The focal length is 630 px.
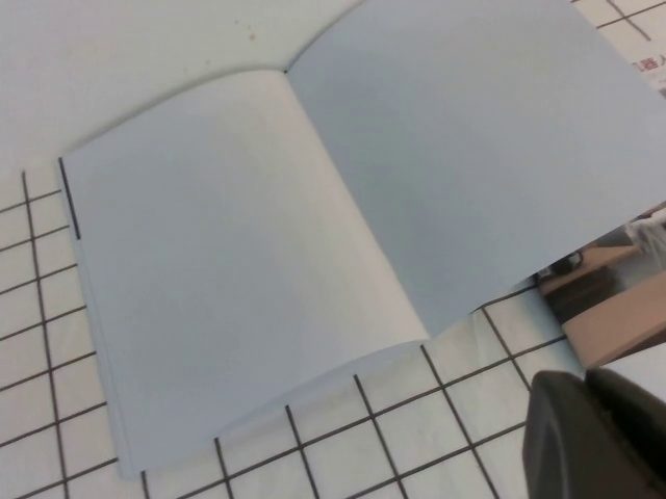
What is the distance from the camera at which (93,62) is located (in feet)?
1.589

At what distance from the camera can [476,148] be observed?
1.477 feet

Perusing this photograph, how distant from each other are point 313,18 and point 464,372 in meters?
0.320

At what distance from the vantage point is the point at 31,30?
17.40 inches

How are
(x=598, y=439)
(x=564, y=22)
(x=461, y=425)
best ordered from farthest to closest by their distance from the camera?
(x=564, y=22) → (x=461, y=425) → (x=598, y=439)

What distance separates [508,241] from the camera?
423mm

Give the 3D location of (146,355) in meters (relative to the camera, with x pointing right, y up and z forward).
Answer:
(-0.126, -0.067, 0.436)

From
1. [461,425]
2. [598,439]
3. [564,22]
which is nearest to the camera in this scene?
[598,439]

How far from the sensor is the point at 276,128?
523 millimetres

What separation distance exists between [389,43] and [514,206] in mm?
176

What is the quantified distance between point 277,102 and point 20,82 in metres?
0.198

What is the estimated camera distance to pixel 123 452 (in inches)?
16.06

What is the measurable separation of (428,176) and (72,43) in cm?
27.8

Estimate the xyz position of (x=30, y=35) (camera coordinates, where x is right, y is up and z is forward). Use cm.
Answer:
(-21.0, 15.7, 44.5)

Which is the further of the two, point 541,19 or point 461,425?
point 541,19

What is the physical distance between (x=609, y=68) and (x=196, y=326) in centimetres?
34.4

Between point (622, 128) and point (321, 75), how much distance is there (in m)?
0.245

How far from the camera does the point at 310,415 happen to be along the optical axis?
40.6 cm

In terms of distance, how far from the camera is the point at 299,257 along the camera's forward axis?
0.449m

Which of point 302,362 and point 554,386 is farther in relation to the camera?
point 302,362

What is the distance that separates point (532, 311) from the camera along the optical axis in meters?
0.421

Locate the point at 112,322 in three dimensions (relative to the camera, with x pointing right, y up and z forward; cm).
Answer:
(-15.6, -4.7, 45.6)

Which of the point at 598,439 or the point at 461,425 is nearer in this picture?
the point at 598,439
